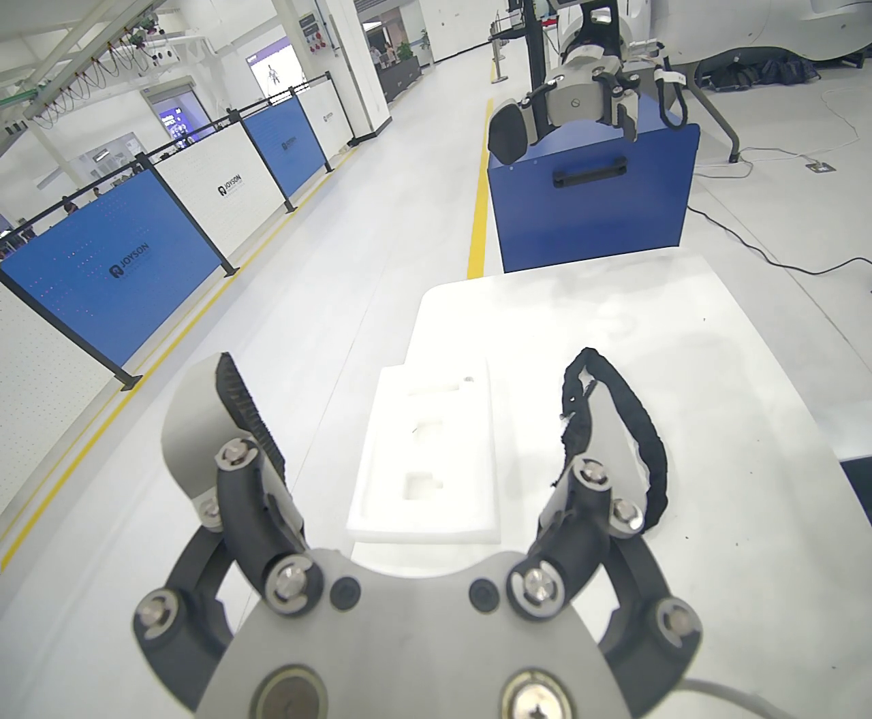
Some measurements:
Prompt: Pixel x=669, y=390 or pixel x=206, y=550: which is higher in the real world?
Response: pixel x=206, y=550

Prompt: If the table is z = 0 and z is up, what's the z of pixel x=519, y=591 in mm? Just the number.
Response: 379

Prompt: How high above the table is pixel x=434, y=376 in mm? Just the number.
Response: 34

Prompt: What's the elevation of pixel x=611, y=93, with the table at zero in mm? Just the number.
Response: 372

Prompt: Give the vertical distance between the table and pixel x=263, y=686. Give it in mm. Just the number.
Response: 392

